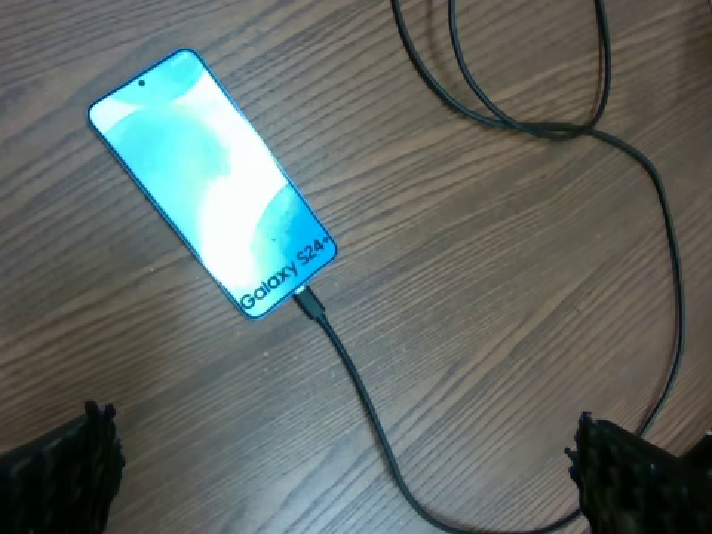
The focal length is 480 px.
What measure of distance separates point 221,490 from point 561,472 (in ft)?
0.895

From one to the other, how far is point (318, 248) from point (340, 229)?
24mm

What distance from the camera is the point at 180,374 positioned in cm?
29.6

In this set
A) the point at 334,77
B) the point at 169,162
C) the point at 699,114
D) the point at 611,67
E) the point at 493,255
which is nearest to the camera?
the point at 169,162

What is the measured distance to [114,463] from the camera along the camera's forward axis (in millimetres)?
95

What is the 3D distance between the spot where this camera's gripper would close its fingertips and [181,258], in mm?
228

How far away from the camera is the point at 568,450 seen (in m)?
0.398

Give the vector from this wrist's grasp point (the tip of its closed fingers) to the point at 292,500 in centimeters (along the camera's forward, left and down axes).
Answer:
(22.7, 4.1, 12.3)

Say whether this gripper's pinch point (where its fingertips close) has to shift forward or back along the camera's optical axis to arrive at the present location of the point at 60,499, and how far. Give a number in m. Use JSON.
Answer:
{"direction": "back", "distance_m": 0.017}

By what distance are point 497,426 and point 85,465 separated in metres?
0.344

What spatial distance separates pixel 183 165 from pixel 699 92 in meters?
0.454

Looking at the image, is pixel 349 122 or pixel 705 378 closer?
pixel 349 122

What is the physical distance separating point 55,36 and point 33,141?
0.061 m

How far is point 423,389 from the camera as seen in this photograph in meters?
0.352

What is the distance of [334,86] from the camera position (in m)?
0.323

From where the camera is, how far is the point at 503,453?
1.239 feet

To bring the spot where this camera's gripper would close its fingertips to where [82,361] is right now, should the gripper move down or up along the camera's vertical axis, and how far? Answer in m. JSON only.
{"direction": "down", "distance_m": 0.021}

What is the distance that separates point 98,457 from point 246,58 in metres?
0.274

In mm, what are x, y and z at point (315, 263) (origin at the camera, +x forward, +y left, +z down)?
(313, 27, -2)

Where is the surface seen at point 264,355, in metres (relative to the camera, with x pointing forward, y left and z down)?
(0.313, 0.059, 0.057)

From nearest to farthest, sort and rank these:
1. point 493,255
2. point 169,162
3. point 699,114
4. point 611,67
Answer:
point 169,162, point 493,255, point 611,67, point 699,114

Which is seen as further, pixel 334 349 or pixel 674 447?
pixel 674 447

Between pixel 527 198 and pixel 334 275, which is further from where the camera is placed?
pixel 527 198

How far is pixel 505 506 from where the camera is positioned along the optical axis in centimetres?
38.0

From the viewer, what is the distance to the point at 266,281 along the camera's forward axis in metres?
0.304

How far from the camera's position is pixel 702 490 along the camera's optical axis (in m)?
0.065

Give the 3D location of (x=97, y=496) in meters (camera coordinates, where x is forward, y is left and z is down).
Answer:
(0.087, 0.048, 0.042)
